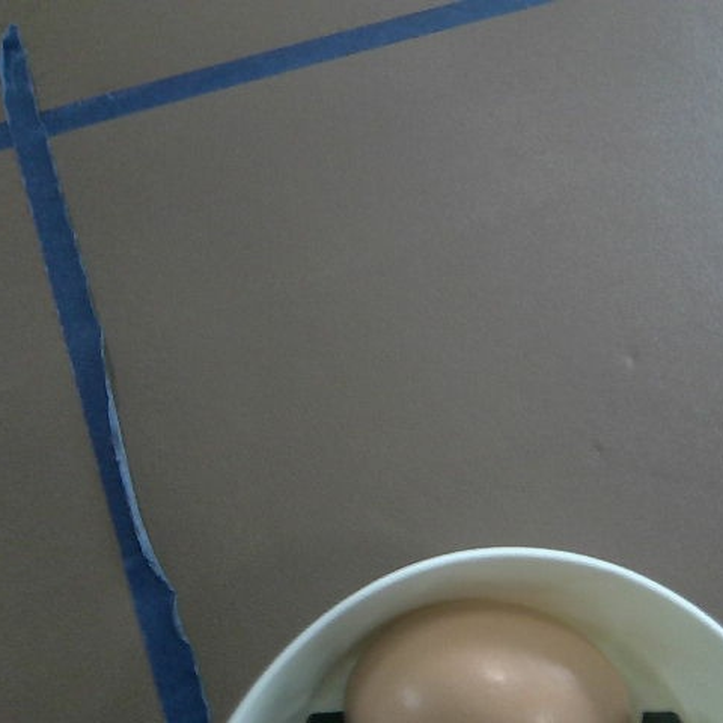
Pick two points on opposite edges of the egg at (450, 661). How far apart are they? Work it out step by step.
Real size ≈ 5.7 cm
Opposite edges: (357, 661), (609, 661)
Size in pixels = 609 - 357 = 252 px
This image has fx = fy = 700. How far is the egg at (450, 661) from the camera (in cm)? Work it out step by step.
Distance from the camera = focal length × real size / size in pixels = 700 × 5.7 / 252 = 15.8 cm
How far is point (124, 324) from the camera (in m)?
0.195
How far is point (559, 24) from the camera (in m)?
0.246
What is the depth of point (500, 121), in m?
0.230
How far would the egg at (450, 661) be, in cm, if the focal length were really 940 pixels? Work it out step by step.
Distance from the camera = focal length × real size / size in pixels = 940 × 5.7 / 252 = 21.3 cm
